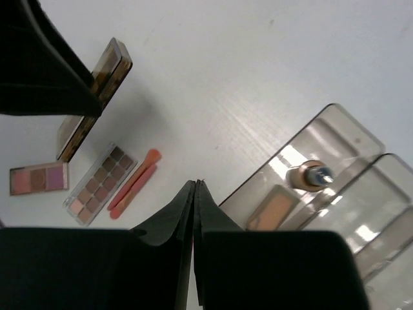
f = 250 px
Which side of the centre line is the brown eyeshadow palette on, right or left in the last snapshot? Left
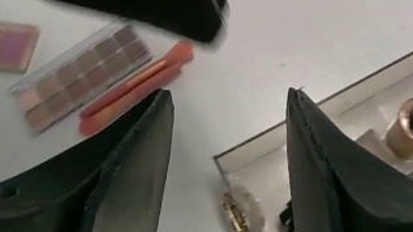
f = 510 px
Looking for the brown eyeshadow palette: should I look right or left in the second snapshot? Left
